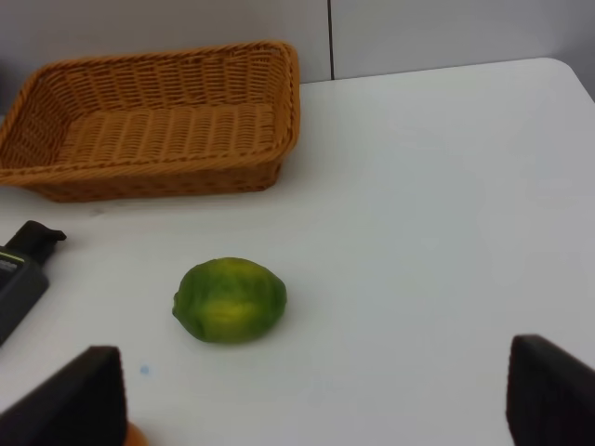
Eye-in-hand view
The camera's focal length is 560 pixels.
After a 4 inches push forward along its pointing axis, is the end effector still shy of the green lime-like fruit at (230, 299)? Yes
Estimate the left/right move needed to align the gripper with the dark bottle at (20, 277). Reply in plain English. 8.5 inches to the left to line up with the dark bottle at (20, 277).
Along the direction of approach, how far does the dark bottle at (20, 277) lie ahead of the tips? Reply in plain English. That'd be 12.4 inches.
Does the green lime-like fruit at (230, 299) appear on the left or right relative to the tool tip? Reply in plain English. Going by the photo, left.
